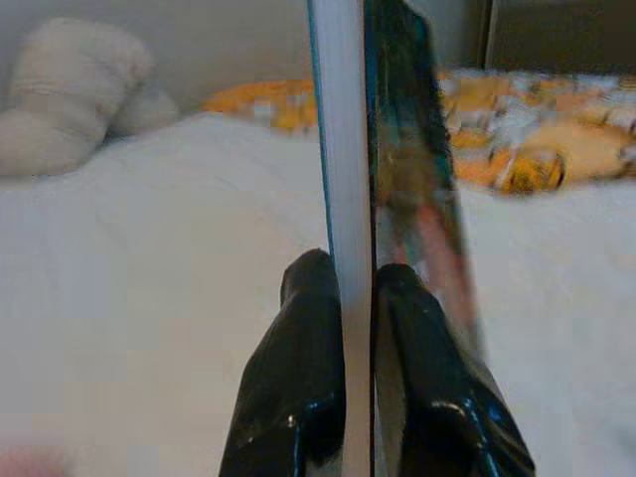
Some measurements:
Seen from the camera, the book near 350,148 lies at a depth of 3.2in.
The actual distance between the surface at 145,57 and the book near 350,148 is close to 41.6in.
distance from the surface at 513,261 to the surface at 174,255 is roughly 15.8in
The range from the camera to the surface at 174,255 is 20.2in.
The distance between the lens and the surface at 340,269 is 3.4in.
The surface at 513,261 has a depth from the camera of 17.2in.
